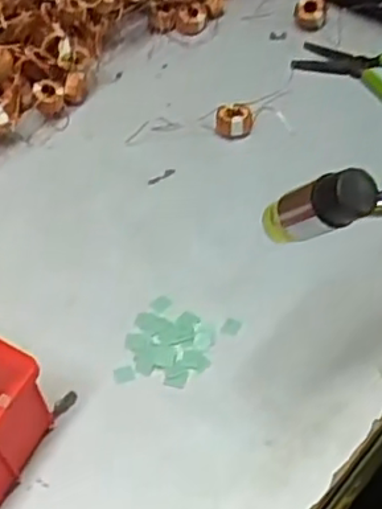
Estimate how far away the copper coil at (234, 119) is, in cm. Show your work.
Edge pixels: (214, 121), (254, 121)
True size ≈ 2.8 cm
Size in the image = 254 − 214 = 40 px
Focal length ≈ 750 px
Depth = focal length × true size ÷ size in the image = 750 × 2.8 ÷ 40 = 52.5 cm
